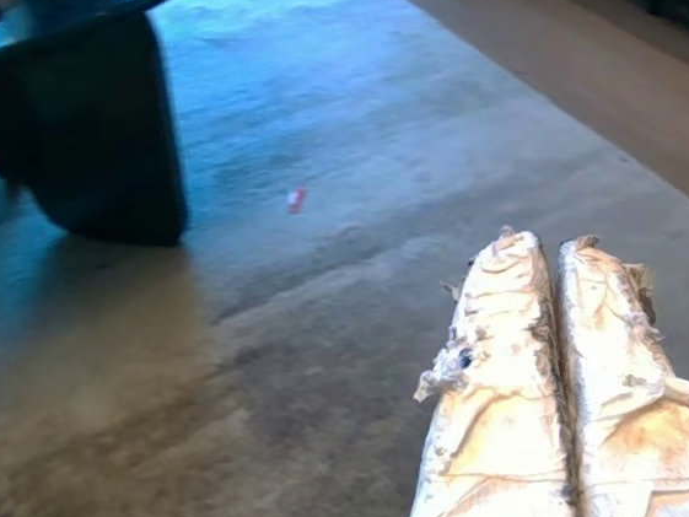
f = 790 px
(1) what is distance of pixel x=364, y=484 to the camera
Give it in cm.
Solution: Roughly 86.8 cm.
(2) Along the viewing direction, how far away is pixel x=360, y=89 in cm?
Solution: About 156.3 cm from the camera.
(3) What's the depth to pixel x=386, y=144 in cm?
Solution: Depth: 139.8 cm.
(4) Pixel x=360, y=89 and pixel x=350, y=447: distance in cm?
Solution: ~84.8 cm
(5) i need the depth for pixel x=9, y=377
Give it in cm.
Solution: About 108.8 cm from the camera.
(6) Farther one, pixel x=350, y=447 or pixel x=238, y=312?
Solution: pixel x=238, y=312
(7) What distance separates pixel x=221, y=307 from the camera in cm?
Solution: I'd estimate 113.1 cm.
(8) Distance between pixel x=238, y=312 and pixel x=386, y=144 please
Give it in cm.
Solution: It's about 44.7 cm.
